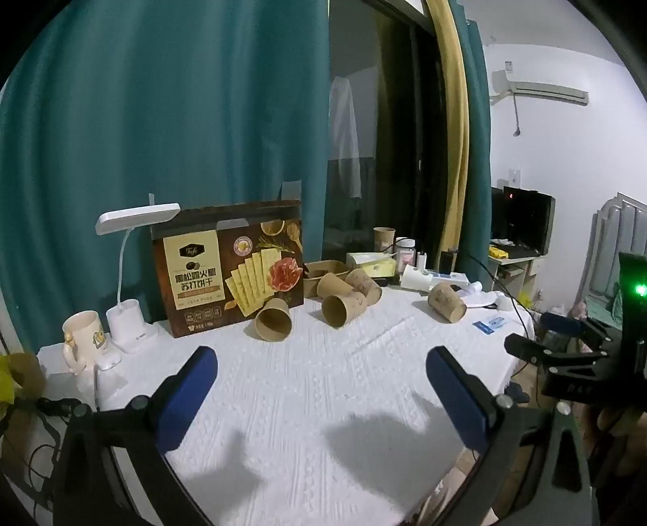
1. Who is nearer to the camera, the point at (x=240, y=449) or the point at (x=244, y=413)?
Looking at the point at (x=240, y=449) and the point at (x=244, y=413), what sits nearer the lens is the point at (x=240, y=449).
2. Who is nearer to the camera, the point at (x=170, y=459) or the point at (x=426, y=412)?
Looking at the point at (x=170, y=459) and the point at (x=426, y=412), what sits nearer the lens is the point at (x=170, y=459).
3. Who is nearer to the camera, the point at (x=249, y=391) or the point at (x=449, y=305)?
Looking at the point at (x=249, y=391) and the point at (x=449, y=305), what sits nearer the lens is the point at (x=249, y=391).
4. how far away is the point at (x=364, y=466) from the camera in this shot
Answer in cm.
The distance from the camera to the point at (x=364, y=466) is 23.3 cm.
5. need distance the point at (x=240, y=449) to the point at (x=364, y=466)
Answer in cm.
The point at (x=364, y=466) lies at a distance from the point at (x=240, y=449) of about 15.6 cm.
